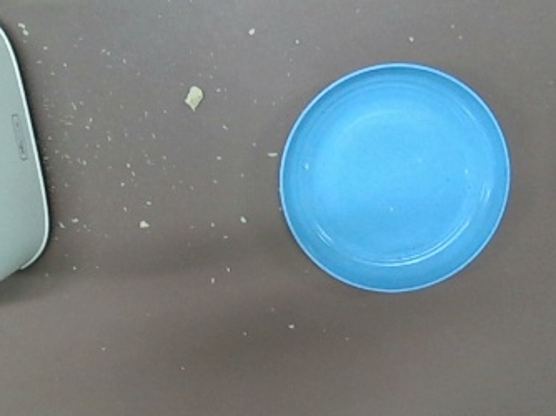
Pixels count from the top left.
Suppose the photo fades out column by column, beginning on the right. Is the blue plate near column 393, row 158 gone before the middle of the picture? yes
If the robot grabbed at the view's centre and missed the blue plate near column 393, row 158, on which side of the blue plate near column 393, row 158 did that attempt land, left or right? left
